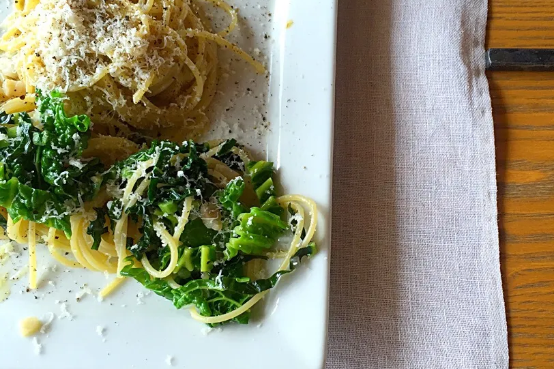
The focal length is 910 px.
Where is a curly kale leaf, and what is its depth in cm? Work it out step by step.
Position in the image: (215, 287)
Endpoints: (121, 273), (314, 252)
Size in the image = √((314 - 121)² + (273 - 252)²) = 194 px
Actual size ≈ 9.2 cm
Distance = focal length × actual size / size in the image = 910 × 9.2 / 194 = 43.2 cm
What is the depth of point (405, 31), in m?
0.51
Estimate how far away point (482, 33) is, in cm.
50.8
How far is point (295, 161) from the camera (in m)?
0.45
